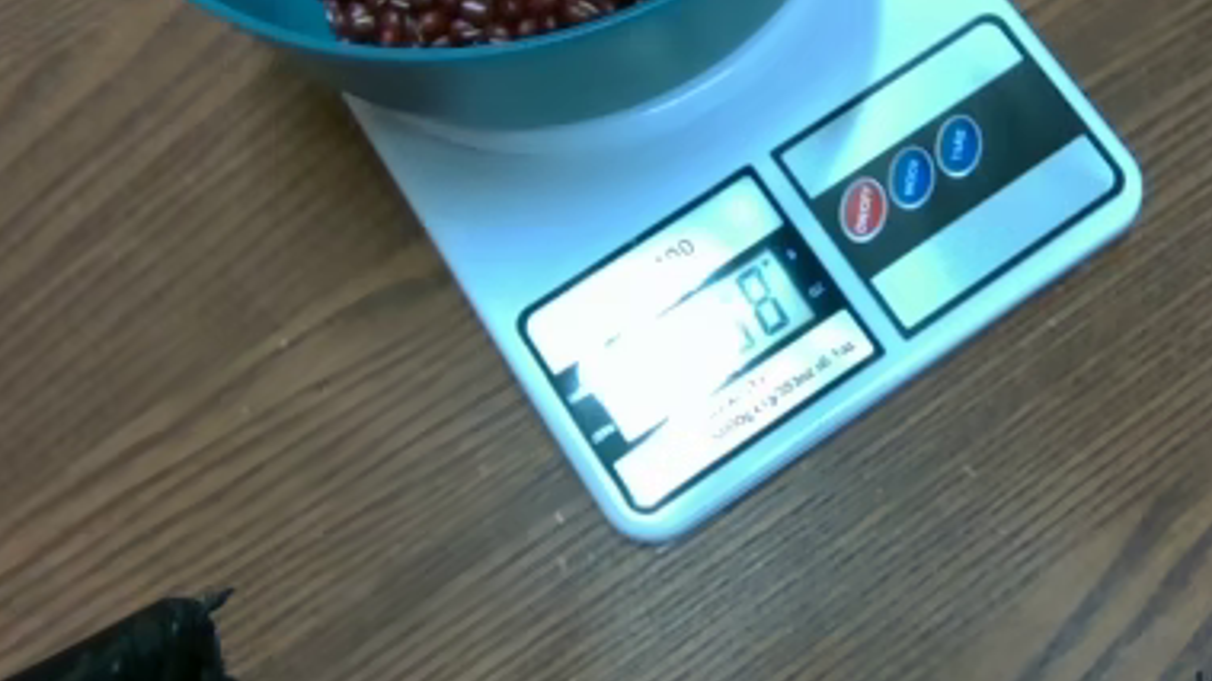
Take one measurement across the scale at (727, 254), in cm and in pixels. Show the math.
Physical size ≈ 15.3 cm
Opposite edges: (492, 334), (1008, 2)
Apparent size = sqrt((1008 - 492)^2 + (334 - 2)^2) = 614 px
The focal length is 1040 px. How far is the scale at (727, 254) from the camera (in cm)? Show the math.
Depth = focal length * physical size / apparent size = 1040 * 15.3 / 614 = 25.9 cm
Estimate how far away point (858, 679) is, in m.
0.233
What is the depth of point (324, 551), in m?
0.250
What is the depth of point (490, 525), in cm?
25.0
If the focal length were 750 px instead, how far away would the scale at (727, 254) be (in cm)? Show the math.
Depth = focal length * physical size / apparent size = 750 * 15.3 / 614 = 18.7 cm
